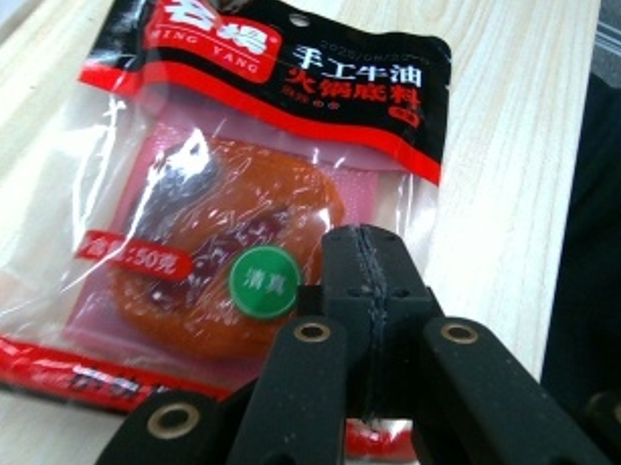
Give a pixel on a red-and-black sauce packet, and its distance along the optical axis in cm. (223, 193), 12.5cm
How far does the camera sit from pixel (243, 342) in cm? Approx. 9.8cm
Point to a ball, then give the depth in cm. Not in this picture
how far away is pixel (219, 320) from the camera in this shot
In cm, please. Approx. 11.1cm
